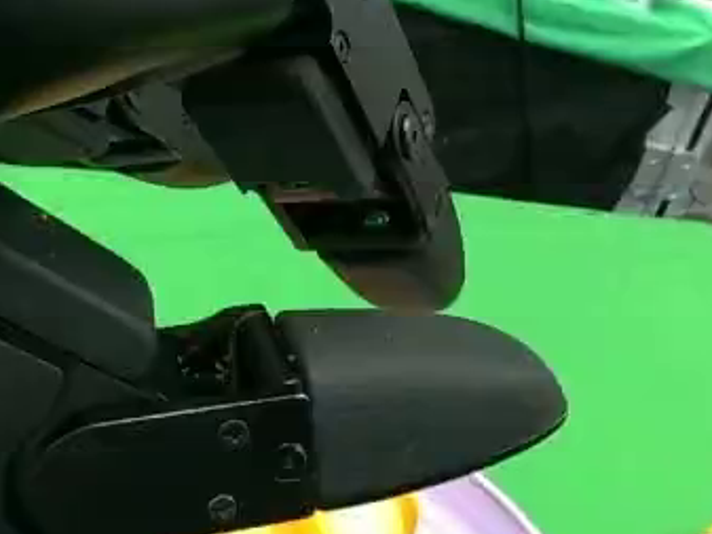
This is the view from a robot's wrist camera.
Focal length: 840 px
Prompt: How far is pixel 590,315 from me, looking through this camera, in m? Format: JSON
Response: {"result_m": 0.444}

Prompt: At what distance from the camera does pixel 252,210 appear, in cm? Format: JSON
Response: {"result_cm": 46.1}

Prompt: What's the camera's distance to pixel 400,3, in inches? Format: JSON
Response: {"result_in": 31.5}

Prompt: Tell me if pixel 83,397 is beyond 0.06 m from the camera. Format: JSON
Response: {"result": true}

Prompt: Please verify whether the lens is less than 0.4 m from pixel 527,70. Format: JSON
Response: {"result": false}

